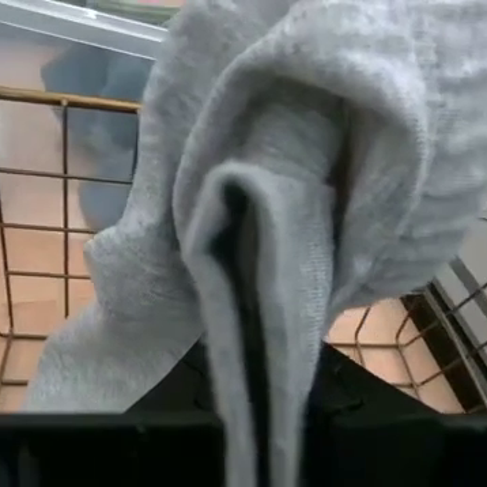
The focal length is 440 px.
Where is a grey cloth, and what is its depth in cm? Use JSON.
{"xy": [328, 102], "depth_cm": 7.6}
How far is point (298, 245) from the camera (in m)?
0.07
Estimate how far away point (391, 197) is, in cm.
7.6
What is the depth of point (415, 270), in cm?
9.2
